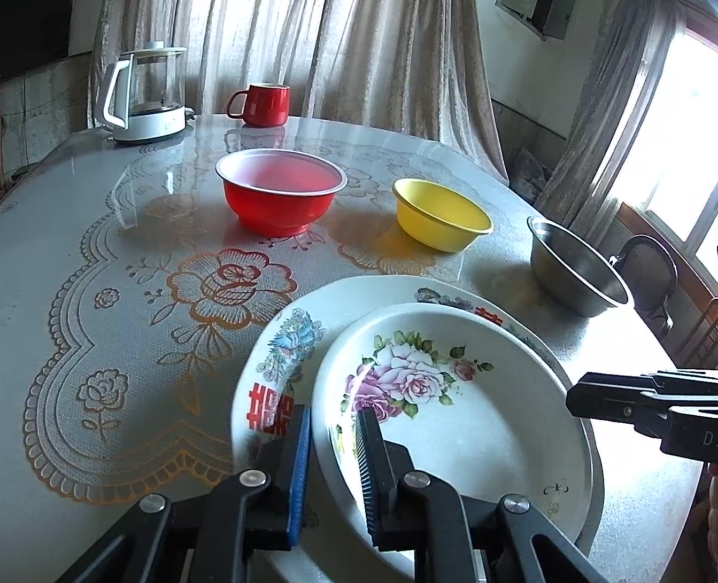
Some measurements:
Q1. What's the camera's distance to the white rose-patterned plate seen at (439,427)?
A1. Somewhere near 15.5 cm.

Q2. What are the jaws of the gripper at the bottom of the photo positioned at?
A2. The rims of the stacked white floral dishes

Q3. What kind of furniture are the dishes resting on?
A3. A table with a floral-patterned cover

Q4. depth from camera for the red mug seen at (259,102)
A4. I'd estimate 53.6 cm.

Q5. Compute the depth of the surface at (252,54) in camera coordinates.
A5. I'd estimate 127.4 cm.

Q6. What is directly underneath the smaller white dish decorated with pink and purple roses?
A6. A larger white decorated dish

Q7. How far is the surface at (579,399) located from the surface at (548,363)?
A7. About 4.8 cm.

